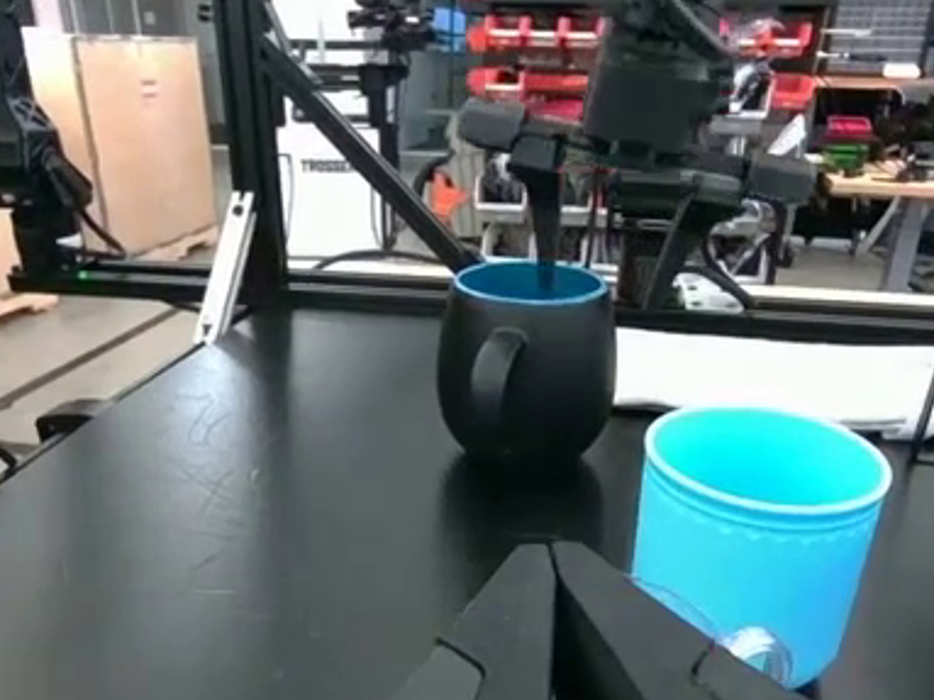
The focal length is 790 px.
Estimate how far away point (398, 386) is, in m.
0.59
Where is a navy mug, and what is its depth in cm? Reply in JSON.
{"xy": [527, 340], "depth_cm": 41.1}
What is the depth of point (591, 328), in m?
0.42
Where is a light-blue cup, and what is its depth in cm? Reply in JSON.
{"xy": [820, 476], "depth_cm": 31.1}
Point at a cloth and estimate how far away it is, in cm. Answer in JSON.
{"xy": [852, 386], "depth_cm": 56.6}
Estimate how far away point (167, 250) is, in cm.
386.2
